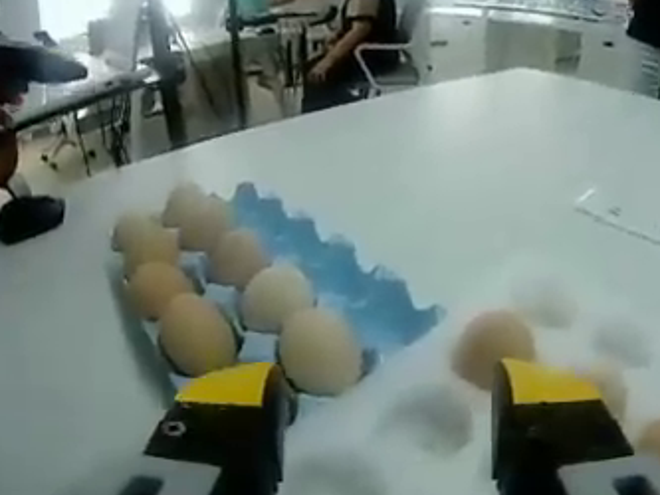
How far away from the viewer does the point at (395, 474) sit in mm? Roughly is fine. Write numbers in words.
one hundred fifty-three millimetres

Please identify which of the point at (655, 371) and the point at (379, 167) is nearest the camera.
the point at (655, 371)

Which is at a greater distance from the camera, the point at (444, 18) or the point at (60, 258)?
the point at (444, 18)

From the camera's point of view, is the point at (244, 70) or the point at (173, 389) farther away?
the point at (244, 70)

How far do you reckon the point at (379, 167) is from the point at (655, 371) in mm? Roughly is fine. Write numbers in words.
three hundred fifty-nine millimetres

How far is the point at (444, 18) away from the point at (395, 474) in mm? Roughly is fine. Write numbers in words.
three thousand four hundred twenty-two millimetres

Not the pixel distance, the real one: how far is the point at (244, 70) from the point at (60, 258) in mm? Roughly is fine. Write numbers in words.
one thousand six hundred forty-seven millimetres

